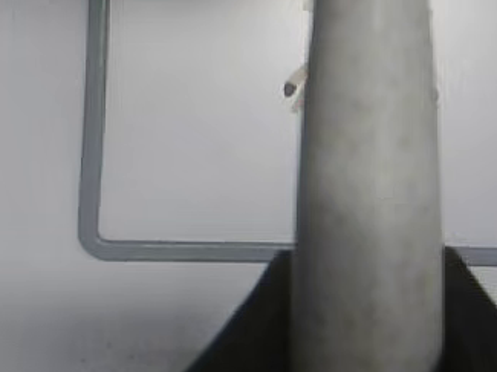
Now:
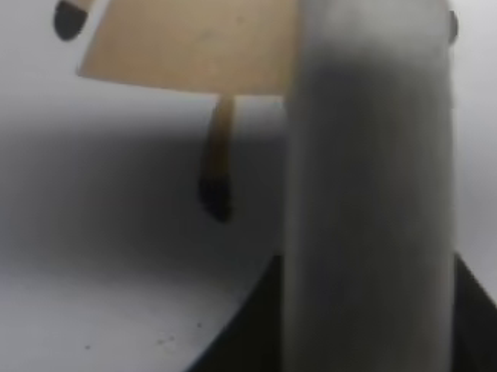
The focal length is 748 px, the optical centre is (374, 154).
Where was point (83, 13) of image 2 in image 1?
[292, 87]
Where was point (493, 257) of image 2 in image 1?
[446, 189]
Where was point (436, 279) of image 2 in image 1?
on the gripper
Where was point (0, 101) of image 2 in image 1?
[257, 120]
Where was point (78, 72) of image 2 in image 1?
[289, 109]
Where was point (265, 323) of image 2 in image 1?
on the gripper
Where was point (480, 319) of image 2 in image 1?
on the gripper
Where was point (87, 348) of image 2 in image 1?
[282, 223]
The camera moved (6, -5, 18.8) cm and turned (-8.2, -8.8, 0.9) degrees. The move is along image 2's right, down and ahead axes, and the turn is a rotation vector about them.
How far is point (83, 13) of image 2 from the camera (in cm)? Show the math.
Same point in image 1: (292, 87)
Lens distortion: small
With the camera's turn undone = (292, 87) rotated by (8.2, 8.8, -0.9) degrees = (405, -22)
Parallax in x = 405 - 83 = 322 px
Pixels from centre = 405 - 374 = 31 px
Depth = (focal length * move right - pixels from centre * move ahead) / parallax = (748 * 6 - 31 * 18.8) / 322 = (4488 - 582.8) / 322 = 3905.2 / 322 = 12.1 cm
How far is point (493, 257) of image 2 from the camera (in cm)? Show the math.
Same point in image 1: (446, 189)
Lens distortion: small
With the camera's turn undone = (446, 189) rotated by (8.2, 8.8, -0.9) degrees = (565, 79)
Parallax in y = 79 - 257 = -178 px
Pixels from centre = 79 - 154 = -75 px
Depth = (focal length * move down - pixels from centre * move ahead) / parallax = (748 * (-5) - (-75) * 18.8) / (-178) = (-3740 - (-1410)) / (-178) = -2330 / (-178) = 13.1 cm
